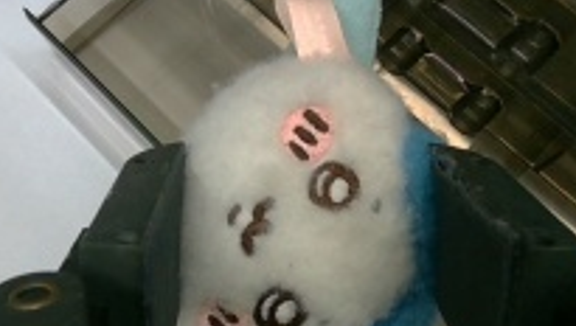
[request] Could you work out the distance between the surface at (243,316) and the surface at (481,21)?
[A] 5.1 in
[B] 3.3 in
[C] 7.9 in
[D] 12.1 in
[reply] B
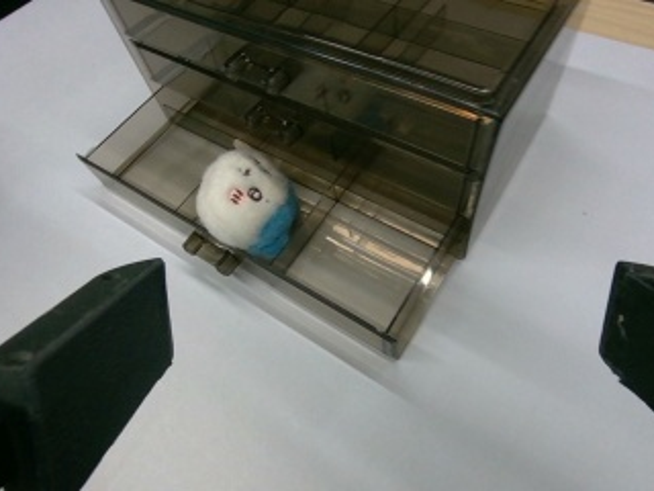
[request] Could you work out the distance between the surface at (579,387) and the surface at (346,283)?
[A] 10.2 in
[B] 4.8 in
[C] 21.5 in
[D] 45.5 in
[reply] B
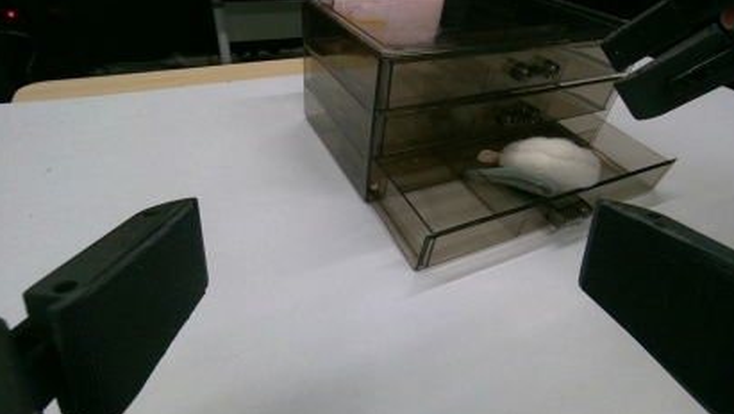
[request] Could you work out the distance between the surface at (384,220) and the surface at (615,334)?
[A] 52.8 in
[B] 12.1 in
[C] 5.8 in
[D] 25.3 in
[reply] C
